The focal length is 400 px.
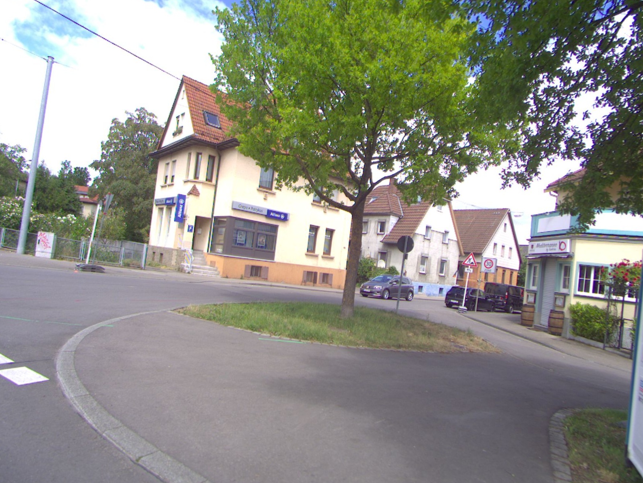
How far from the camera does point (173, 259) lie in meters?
24.4

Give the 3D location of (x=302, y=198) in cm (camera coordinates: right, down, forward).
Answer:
(-125, -266, 2613)

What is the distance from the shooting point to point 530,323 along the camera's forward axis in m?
17.4

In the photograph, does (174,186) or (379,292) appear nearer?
(379,292)

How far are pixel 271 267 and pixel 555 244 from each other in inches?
609

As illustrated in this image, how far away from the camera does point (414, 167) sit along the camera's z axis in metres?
8.23

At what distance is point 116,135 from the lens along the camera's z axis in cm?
4682

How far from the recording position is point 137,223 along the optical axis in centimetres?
4593

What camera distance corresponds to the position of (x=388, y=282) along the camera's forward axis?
24.5 m

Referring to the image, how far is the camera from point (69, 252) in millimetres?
18681

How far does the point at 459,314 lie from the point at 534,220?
5.78 m

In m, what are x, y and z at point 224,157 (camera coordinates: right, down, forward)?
(-5.80, -4.86, 24.32)

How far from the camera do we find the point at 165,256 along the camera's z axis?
2556cm

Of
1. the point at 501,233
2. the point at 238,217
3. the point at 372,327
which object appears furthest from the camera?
the point at 501,233

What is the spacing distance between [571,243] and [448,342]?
900 cm

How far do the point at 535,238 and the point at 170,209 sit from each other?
71.7 feet

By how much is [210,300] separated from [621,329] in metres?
14.8

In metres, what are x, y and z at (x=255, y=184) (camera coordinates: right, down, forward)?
(-3.88, -3.28, 23.89)

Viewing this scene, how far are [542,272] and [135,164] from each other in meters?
43.2

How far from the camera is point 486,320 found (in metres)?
18.7

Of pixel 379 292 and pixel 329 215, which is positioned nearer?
pixel 379 292

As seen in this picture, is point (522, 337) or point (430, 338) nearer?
point (430, 338)

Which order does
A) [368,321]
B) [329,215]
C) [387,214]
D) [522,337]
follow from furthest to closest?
[387,214] → [329,215] → [522,337] → [368,321]
